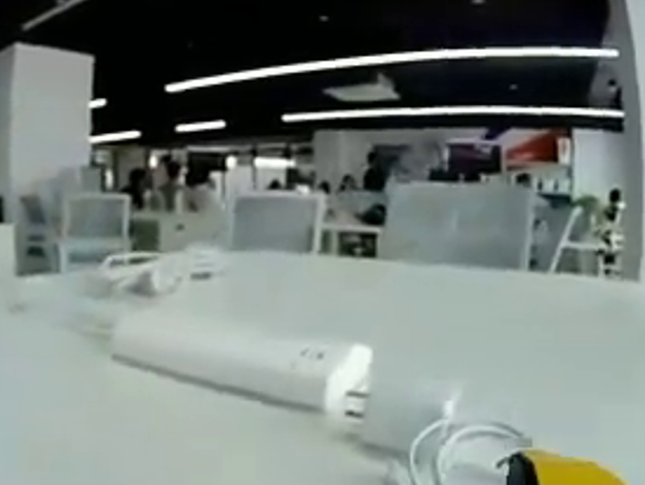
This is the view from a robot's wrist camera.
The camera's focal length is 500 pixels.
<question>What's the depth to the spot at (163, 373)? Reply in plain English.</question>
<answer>From where the picture was taken, the spot at (163, 373) is about 0.36 metres away.</answer>
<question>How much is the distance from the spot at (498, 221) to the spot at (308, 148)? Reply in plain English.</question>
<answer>The Euclidean distance from the spot at (498, 221) to the spot at (308, 148) measures 3.89 metres.</answer>
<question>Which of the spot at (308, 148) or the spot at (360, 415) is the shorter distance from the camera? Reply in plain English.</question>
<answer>Of the spot at (360, 415) and the spot at (308, 148), the one nearer the lens is the spot at (360, 415).</answer>
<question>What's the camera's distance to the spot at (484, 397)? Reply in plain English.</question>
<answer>The camera sees the spot at (484, 397) at a depth of 0.34 metres.</answer>
